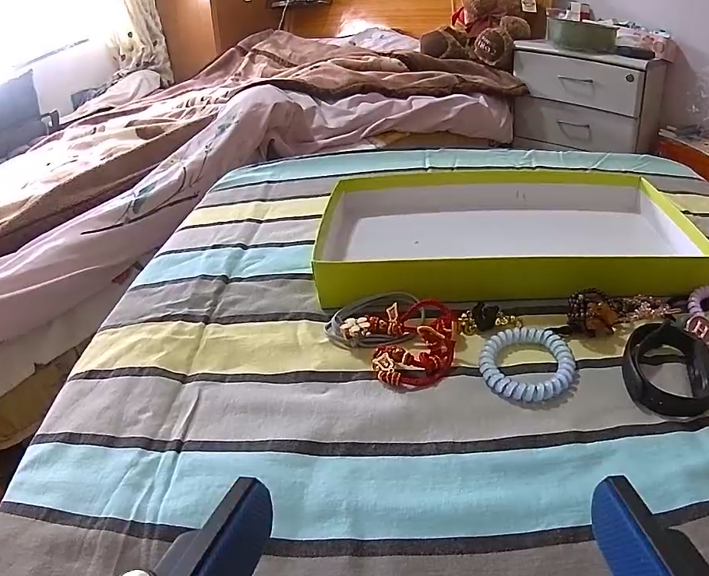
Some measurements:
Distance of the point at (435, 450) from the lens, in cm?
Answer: 20.8 cm
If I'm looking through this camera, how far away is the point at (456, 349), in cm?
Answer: 26.5 cm
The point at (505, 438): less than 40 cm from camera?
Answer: Yes
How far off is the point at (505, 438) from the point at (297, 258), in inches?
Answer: 8.8 in
